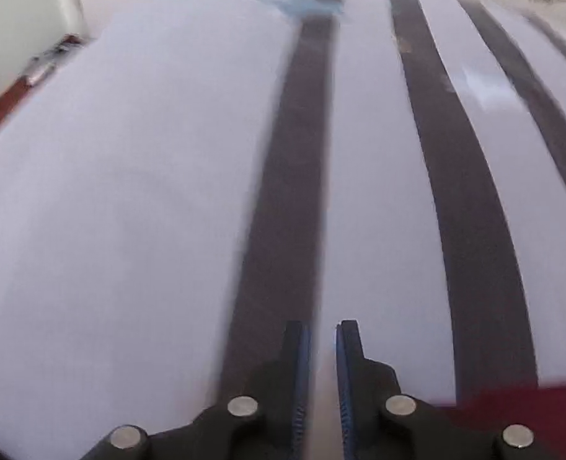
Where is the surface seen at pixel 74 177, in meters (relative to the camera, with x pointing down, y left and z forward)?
(-0.034, 0.140, 0.223)

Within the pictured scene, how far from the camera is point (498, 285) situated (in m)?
0.15

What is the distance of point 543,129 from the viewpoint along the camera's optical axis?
234 millimetres

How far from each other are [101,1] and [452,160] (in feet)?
6.75

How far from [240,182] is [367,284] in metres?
0.09

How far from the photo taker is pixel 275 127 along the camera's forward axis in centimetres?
23.8

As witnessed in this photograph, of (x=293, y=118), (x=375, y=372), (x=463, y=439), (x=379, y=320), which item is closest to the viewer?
(x=463, y=439)

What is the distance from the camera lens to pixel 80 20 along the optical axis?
1.63 meters

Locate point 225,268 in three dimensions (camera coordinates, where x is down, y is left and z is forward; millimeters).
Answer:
(17, 27, 172)

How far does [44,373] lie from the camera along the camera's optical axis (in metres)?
0.14

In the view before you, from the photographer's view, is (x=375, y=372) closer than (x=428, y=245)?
Yes

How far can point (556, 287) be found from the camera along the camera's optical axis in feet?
0.49

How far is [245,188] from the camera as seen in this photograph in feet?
0.67

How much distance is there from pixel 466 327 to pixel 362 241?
2.48 inches

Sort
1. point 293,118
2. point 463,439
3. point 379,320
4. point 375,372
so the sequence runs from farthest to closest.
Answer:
point 293,118
point 379,320
point 375,372
point 463,439

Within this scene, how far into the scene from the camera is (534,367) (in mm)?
127

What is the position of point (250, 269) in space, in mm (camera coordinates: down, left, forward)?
(18, 15, 170)

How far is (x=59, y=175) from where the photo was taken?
8.92 inches

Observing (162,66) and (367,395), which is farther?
(162,66)

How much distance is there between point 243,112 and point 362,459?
23.2cm

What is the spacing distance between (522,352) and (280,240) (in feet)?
0.40

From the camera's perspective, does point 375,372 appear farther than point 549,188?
No
